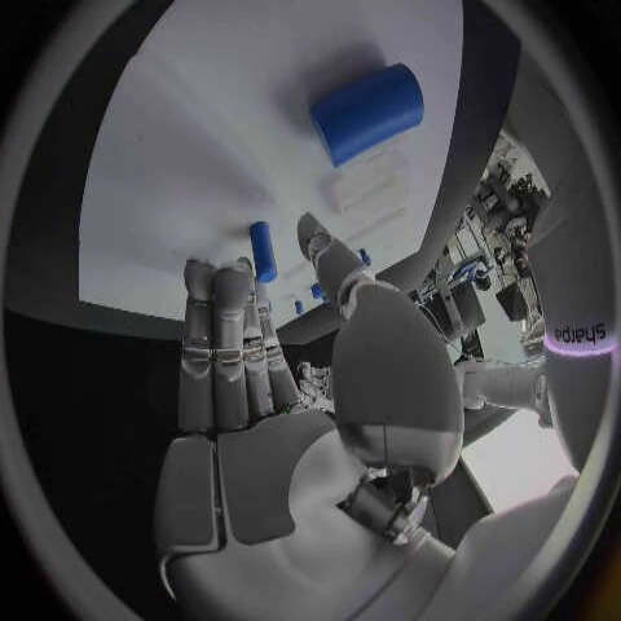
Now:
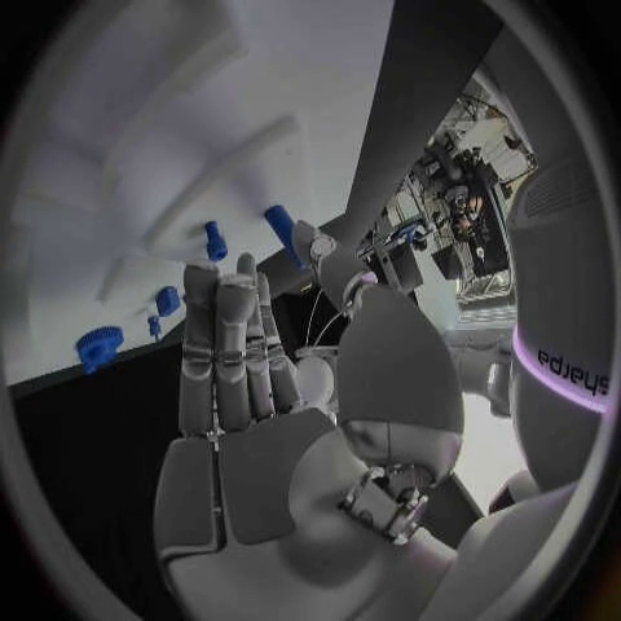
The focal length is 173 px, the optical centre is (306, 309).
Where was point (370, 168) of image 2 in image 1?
[434, 224]
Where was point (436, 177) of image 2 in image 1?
[495, 211]
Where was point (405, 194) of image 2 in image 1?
[465, 232]
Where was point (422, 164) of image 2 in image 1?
[480, 199]
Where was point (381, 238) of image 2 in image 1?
[443, 277]
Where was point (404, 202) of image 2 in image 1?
[465, 240]
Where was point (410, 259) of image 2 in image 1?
[472, 297]
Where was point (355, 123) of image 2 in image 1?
[427, 206]
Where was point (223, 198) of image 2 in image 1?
[370, 239]
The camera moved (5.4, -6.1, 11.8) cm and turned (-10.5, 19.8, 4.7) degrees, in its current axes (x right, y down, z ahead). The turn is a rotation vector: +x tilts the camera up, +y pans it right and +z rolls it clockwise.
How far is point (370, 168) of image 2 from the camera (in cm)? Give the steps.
Same point in image 1: (434, 224)
Lens distortion: too large to triangulate
Depth by eye ≈ 14.9 cm
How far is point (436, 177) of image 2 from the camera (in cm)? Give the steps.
Same point in image 1: (495, 211)
Lens distortion: too large to triangulate
Depth by eye ≈ 144.3 cm
